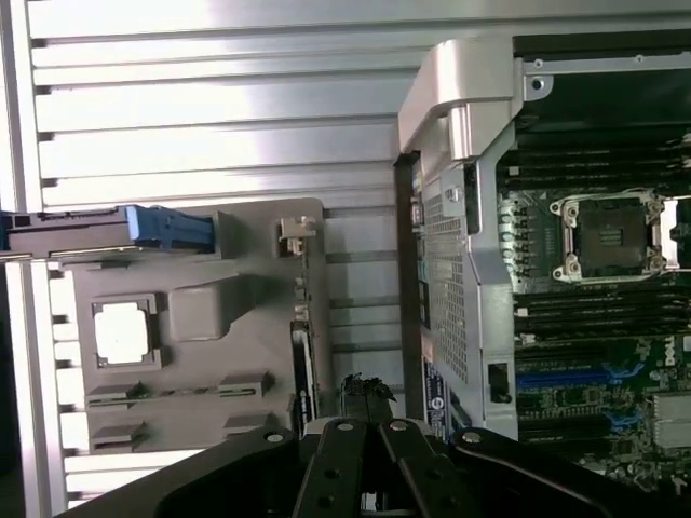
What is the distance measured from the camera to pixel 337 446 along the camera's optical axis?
3.81 inches

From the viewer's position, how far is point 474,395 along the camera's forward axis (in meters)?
0.22

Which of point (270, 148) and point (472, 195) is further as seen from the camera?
point (270, 148)

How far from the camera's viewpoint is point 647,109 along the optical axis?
0.30 meters

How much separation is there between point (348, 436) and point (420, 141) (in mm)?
233

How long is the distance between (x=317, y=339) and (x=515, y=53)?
0.851 feet

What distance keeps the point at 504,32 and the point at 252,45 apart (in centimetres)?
22.1

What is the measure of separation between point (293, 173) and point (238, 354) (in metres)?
0.17

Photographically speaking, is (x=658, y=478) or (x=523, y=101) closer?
(x=523, y=101)

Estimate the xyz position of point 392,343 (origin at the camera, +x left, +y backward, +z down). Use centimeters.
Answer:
(-4.2, -37.7, 7.1)

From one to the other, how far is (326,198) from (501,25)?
8.45 inches

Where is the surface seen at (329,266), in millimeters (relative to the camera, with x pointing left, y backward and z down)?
(13, -375, 2)

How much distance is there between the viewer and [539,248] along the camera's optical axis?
355 mm

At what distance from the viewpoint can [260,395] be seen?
347mm

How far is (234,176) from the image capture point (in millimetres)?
371

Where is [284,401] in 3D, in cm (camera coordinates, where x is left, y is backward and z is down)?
(5.3, -37.1, 12.1)

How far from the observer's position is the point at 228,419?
0.37 m

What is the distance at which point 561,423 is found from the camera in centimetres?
36.2

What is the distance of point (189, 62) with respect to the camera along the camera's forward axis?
36.8 cm

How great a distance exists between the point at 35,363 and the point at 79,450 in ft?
0.29

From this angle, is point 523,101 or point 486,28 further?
point 486,28
